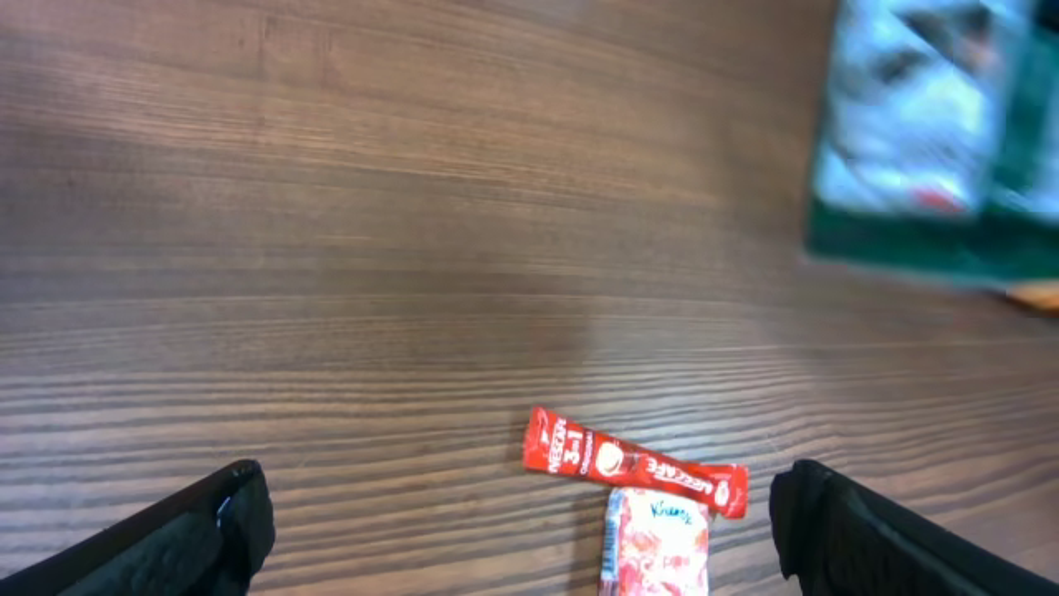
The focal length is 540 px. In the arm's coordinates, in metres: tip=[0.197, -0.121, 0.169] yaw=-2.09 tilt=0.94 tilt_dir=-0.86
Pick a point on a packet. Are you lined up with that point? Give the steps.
Packet: pixel (656, 538)
Spot straight below the gripper: (364, 515)
Error right in the image ≈ 0.145 m
Error up in the image ≈ -0.010 m
Image right, in the arm's axes = (cos(yaw), sin(yaw)) = (cos(-2.09), sin(-2.09)) = (-0.496, -0.868)
Image up, in the arm's axes = (-sin(yaw), cos(yaw)) = (0.868, -0.496)
Move = error right × image right + error up × image up = 0.145 × (-0.496, -0.868) + (-0.010) × (0.868, -0.496) = (-0.081, -0.121) m
Goal = tip + move = (0.197, -0.121) + (-0.081, -0.121) = (0.116, -0.242) m
Length of the move = √((-0.081)² + (-0.121)²) = 0.146 m
Lined up (within 0.02 m)? 0.146 ≥ 0.02, so no
